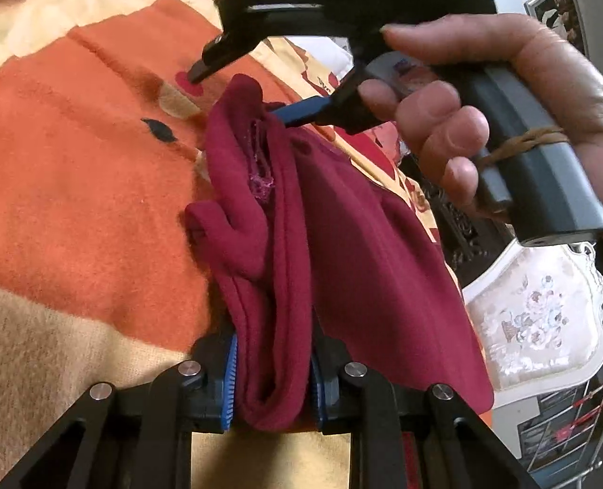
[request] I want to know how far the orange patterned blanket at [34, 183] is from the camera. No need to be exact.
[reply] Around 6 cm.
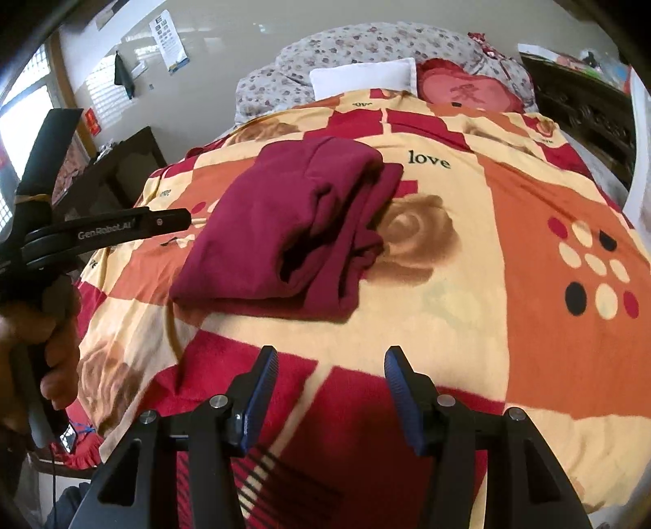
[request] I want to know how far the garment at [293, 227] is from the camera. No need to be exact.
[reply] Around 19 cm.
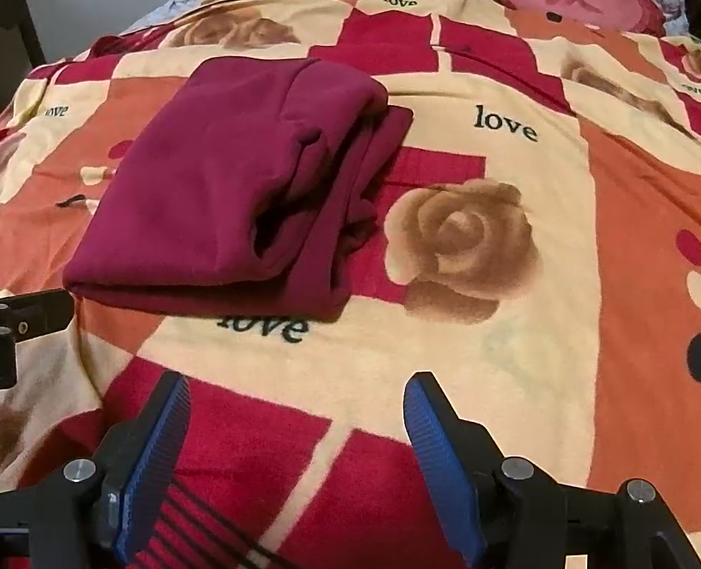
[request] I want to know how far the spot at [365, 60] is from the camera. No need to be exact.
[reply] Around 39 cm.
